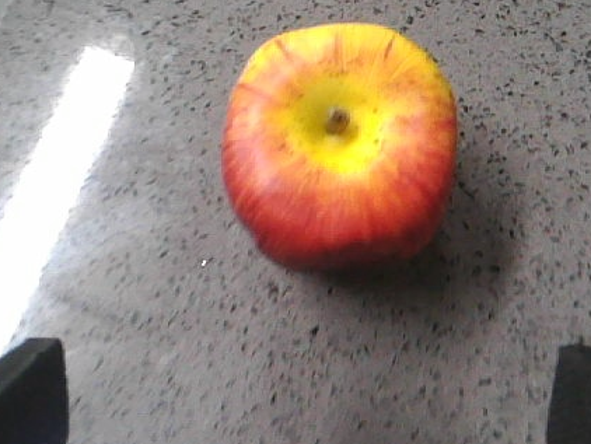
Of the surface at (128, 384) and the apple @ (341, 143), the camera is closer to the apple @ (341, 143).
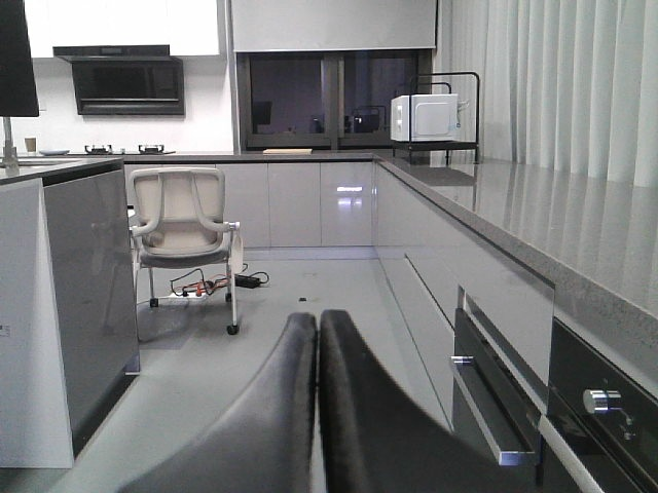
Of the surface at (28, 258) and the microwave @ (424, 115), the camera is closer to the surface at (28, 258).
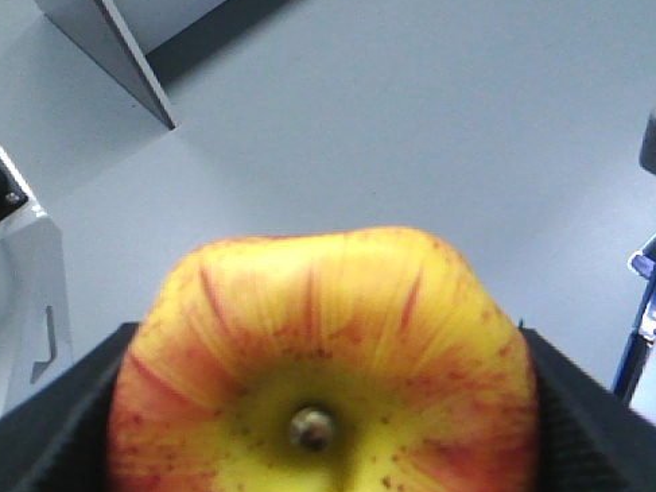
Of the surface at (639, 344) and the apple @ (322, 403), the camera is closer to the apple @ (322, 403).
